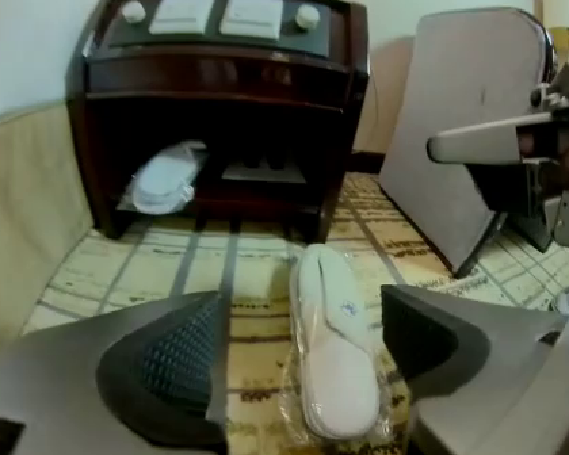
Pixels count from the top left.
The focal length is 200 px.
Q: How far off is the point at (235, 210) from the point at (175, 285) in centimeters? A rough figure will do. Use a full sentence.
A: The actual distance between the point at (175, 285) and the point at (235, 210) is close to 17 cm.
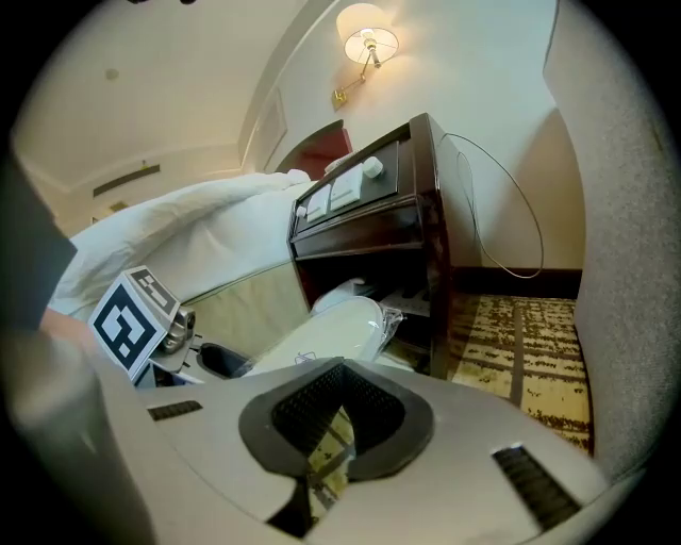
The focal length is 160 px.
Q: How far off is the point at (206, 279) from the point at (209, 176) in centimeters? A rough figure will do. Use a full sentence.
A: The actual distance between the point at (209, 176) and the point at (206, 279) is close to 326 cm.
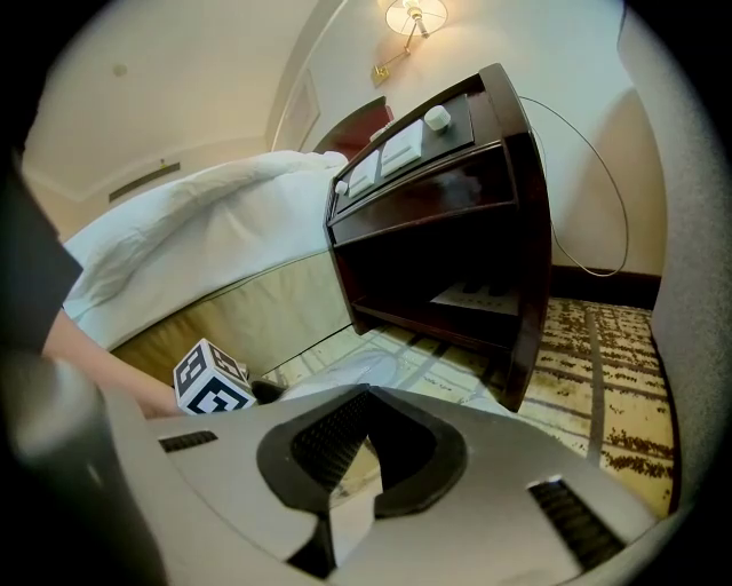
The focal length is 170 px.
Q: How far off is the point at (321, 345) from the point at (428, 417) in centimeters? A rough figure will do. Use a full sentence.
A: The actual distance between the point at (428, 417) and the point at (321, 345) is close to 55 cm.
